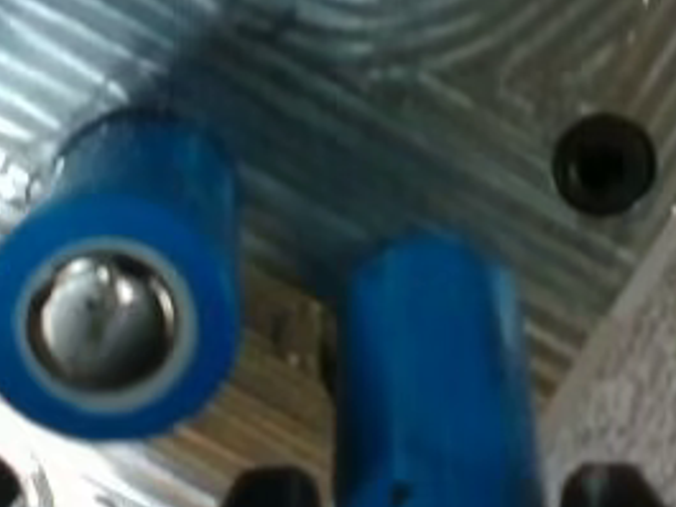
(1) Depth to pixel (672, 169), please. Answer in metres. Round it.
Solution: Pixel (672, 169) sits about 0.16 m away.
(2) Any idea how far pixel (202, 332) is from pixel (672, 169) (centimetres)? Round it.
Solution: Best guess: 7 cm.
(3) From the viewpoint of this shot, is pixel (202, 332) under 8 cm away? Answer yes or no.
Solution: No
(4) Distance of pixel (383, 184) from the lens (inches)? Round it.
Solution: That's 6 in.
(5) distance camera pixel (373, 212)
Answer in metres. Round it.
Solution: Somewhere near 0.16 m.
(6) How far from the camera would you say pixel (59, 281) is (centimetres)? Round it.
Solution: Roughly 11 cm.
